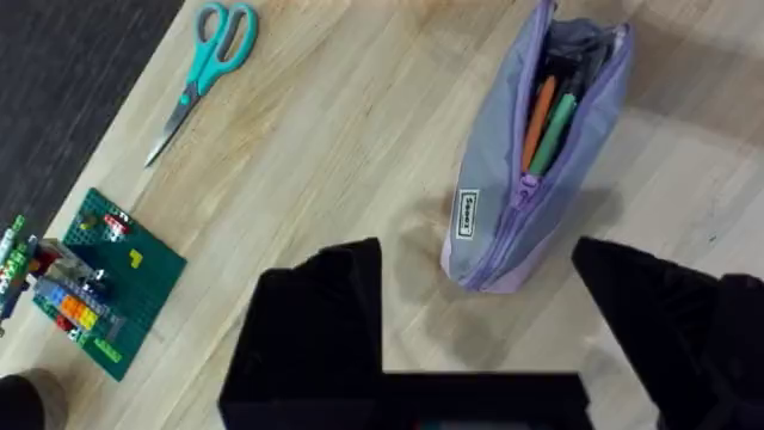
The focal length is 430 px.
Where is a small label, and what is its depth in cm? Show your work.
Pixel: (468, 195)
Opposite edges: (465, 239), (468, 190)
Size in pixels = sqrt((468 - 465)^2 + (239 - 190)^2) = 49 px
Physical size: about 3.8 cm
Depth = focal length * physical size / size in pixels = 430 * 3.8 / 49 = 33.3 cm
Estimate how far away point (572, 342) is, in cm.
36.6
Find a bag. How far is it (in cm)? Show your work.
Pixel: (510, 202)
Opposite edges: (465, 286), (592, 23)
Size in pixels = sqrt((592 - 465)^2 + (286 - 23)^2) = 292 px
Physical size: about 21.3 cm
Depth = focal length * physical size / size in pixels = 430 * 21.3 / 292 = 31.4 cm
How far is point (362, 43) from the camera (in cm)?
42.9
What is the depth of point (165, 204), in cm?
48.5
